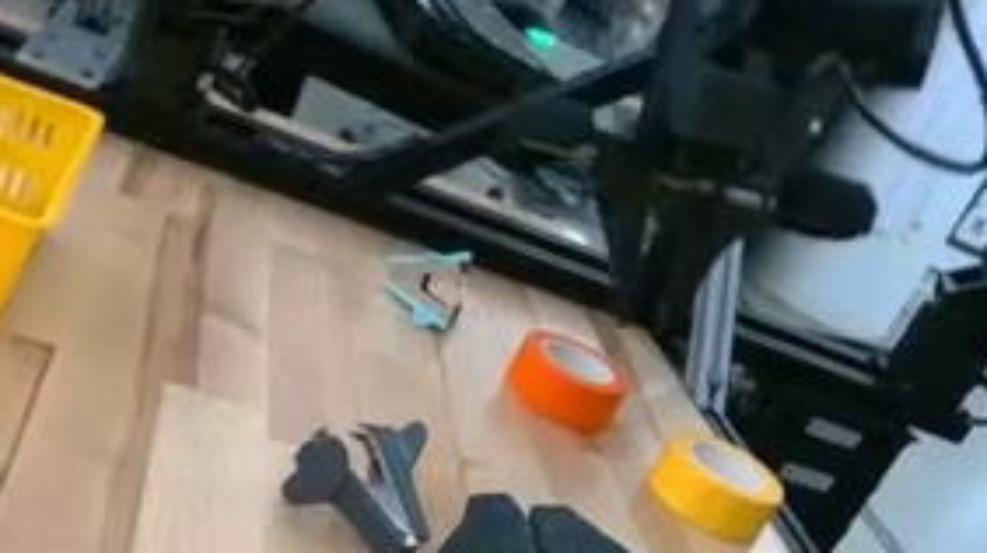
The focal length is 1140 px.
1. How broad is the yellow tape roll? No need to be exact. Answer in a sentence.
I'd estimate 6 cm.
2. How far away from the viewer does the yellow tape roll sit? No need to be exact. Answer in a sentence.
It's about 56 cm away.
